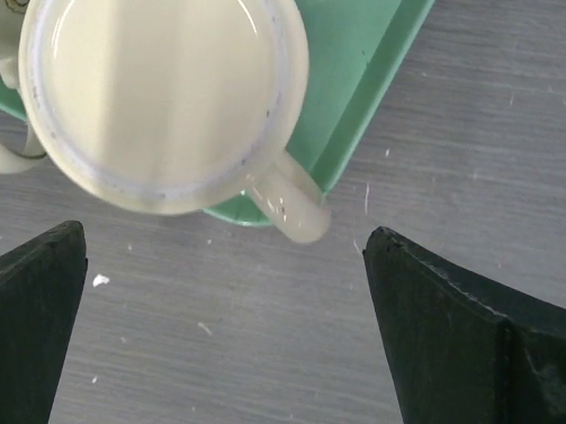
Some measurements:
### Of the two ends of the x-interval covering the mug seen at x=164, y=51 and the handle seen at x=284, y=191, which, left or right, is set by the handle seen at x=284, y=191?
right

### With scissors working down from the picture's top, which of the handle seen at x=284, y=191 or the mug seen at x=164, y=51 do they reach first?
the mug

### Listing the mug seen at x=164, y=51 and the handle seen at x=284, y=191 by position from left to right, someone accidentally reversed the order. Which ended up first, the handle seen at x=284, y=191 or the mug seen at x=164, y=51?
the handle

